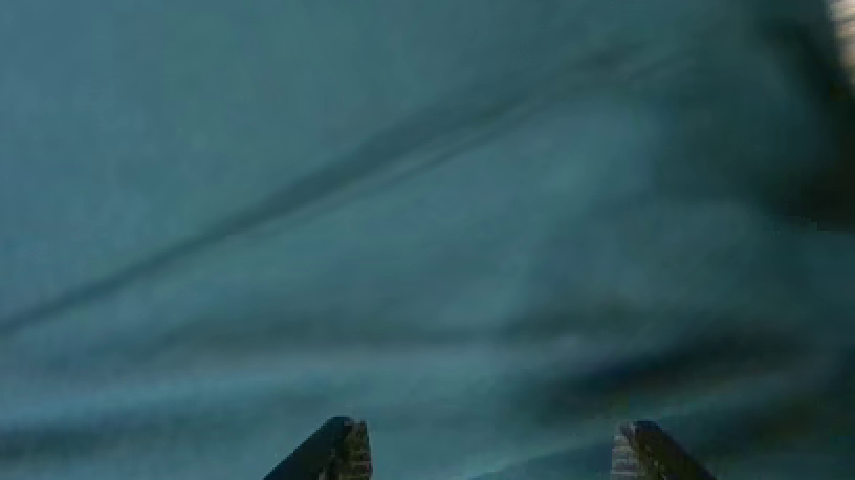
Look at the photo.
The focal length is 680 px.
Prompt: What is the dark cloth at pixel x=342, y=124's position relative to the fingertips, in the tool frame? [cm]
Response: left by 3.5 / up by 2.1 / forward by 8.4

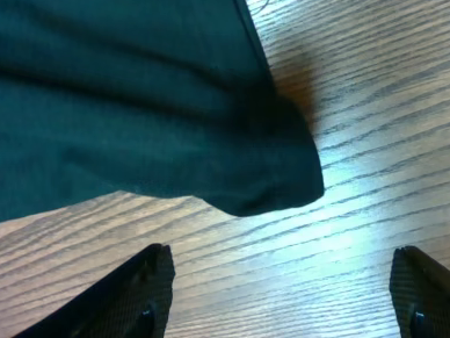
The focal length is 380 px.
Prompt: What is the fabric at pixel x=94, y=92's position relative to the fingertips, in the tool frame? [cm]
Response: left by 8.7 / up by 1.4 / forward by 9.2

